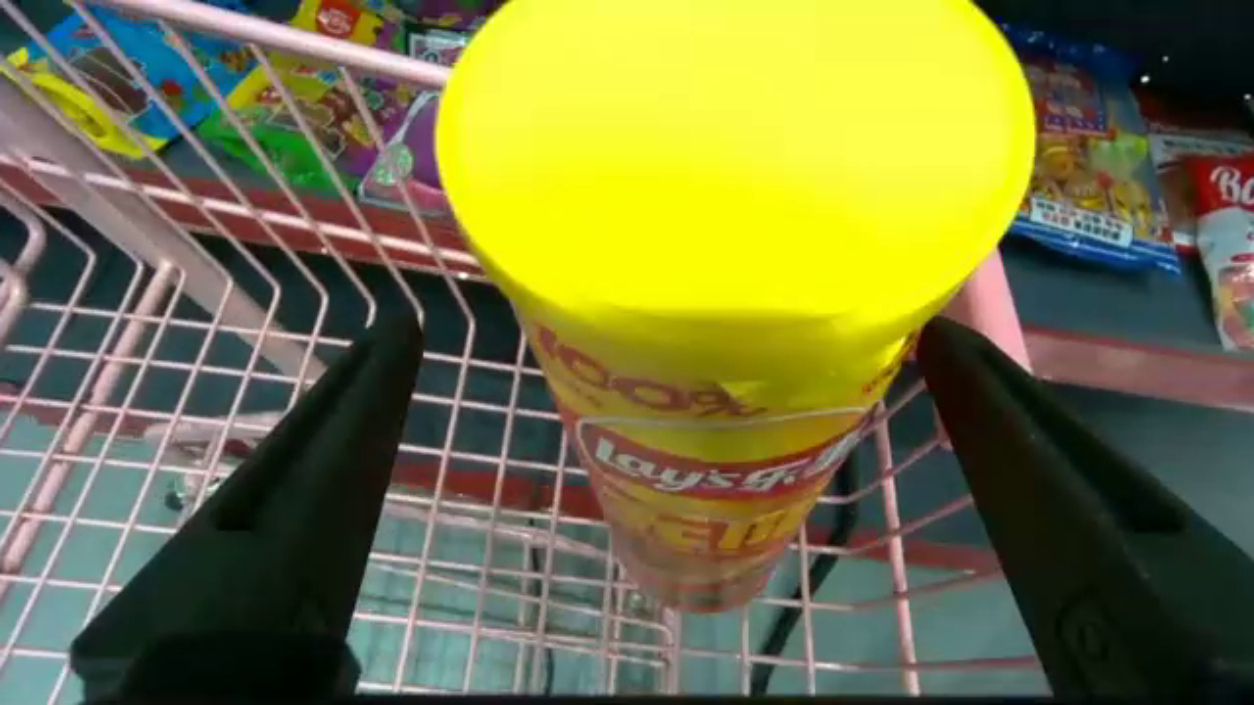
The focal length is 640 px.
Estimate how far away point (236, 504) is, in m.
0.082
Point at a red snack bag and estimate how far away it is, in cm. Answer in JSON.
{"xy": [1221, 175], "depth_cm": 46.7}
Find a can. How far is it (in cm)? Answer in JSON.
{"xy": [733, 204], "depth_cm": 6.7}
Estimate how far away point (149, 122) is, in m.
0.422
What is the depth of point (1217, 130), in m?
0.541
